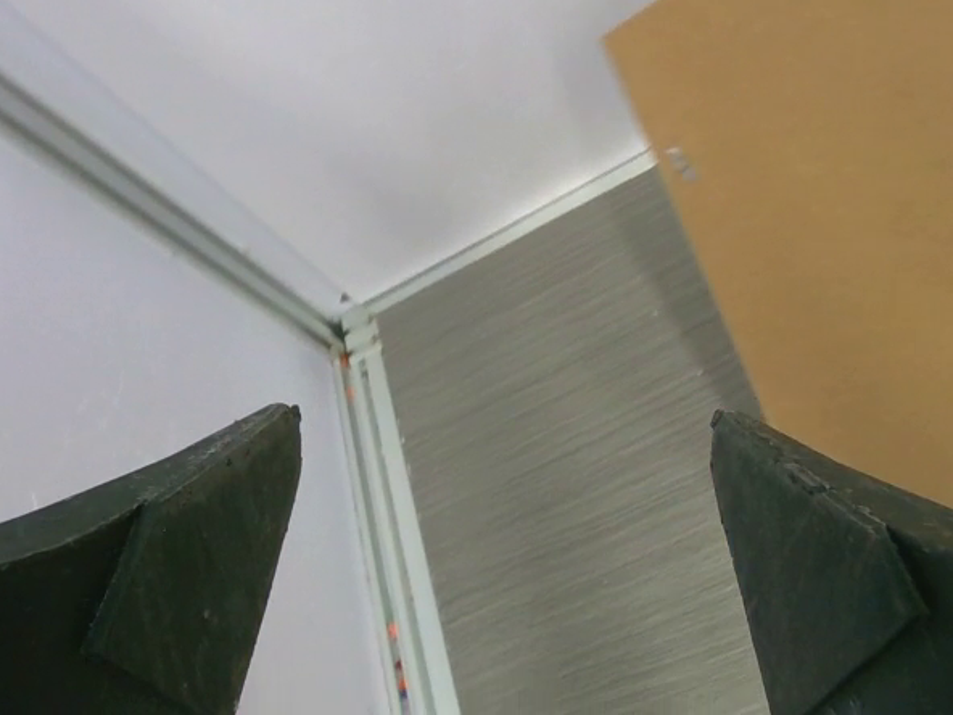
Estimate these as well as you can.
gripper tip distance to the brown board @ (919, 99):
32.0 cm
